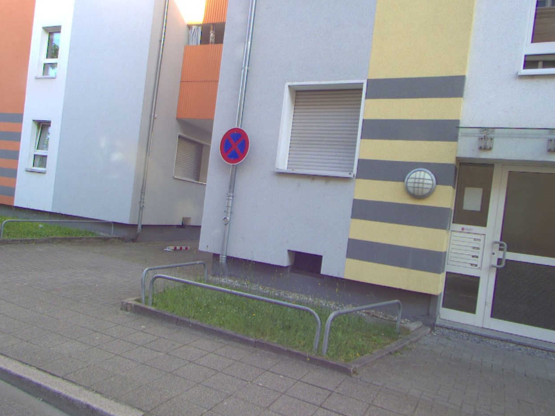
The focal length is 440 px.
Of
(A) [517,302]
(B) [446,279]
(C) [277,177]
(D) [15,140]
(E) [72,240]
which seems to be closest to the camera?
(A) [517,302]

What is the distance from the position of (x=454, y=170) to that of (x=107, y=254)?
707cm

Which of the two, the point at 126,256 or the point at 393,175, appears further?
the point at 126,256

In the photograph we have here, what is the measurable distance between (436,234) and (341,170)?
1.67 meters

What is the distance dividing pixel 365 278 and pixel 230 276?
2.27 m

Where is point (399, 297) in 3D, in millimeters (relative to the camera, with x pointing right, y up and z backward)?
(1681, -1197, -6215)

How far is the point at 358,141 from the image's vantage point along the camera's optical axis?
21.2 ft

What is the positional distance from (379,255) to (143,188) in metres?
7.56

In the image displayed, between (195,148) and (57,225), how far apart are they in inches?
204

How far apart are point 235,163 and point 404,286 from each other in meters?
3.11

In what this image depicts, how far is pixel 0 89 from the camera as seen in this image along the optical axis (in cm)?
1353

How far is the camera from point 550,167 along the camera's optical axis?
588cm

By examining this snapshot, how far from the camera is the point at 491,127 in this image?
229 inches

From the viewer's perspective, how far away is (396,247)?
20.2 feet

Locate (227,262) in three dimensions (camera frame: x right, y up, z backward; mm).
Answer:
(-865, -895, -7411)

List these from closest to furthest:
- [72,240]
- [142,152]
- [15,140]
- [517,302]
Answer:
[517,302] → [72,240] → [142,152] → [15,140]

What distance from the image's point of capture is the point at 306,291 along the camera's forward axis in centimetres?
681

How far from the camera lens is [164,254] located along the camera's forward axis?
10.5 meters

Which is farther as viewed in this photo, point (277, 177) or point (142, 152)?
point (142, 152)

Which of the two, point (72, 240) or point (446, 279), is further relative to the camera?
point (72, 240)

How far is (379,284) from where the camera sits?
6212 millimetres

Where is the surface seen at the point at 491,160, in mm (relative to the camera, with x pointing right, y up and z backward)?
(2717, 584, -5888)

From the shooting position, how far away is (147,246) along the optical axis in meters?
11.7
